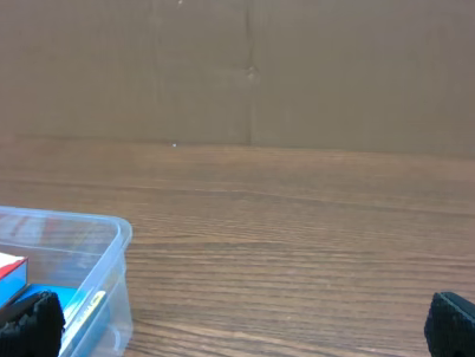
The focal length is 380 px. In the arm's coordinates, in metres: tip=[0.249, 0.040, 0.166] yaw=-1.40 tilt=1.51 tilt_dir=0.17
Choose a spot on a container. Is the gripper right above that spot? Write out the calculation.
Container: pixel (72, 244)
Where the gripper would land: below the picture
Gap right in the picture ≈ -0.128 m
Gap up in the picture ≈ 0.163 m
Picture right, in the arm's axes = (cos(yaw), sin(yaw)) = (cos(-1.40), sin(-1.40)) = (0.170, -0.985)
Picture up, in the arm's axes = (-sin(yaw), cos(yaw)) = (0.985, 0.170)
Move = gap right · picture right + gap up · picture up = -0.128 · (0.170, -0.985) + 0.163 · (0.985, 0.170) = (0.139, 0.154) m
Target = tip + move = (0.249, 0.040) + (0.139, 0.154) = (0.388, 0.194) m
Length of the move = √(0.139² + 0.154²) = 0.207 m
Lined up (within 0.02 m)? 0.207 ≥ 0.02, so no
